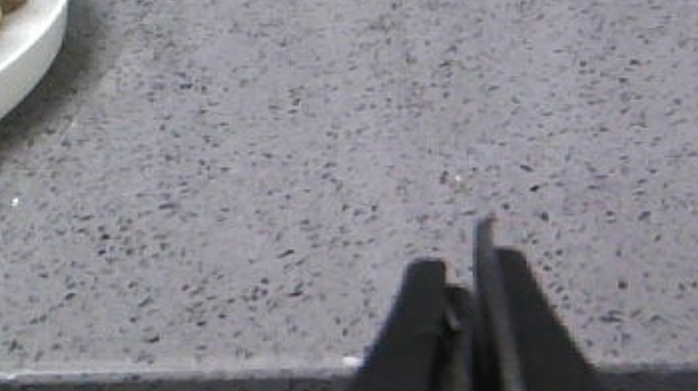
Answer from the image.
The side offset from the fingertips to the plate at column 14, row 60 works out to 0.126 m left.
The along-axis distance from the fingertips to the plate at column 14, row 60 works out to 0.161 m.
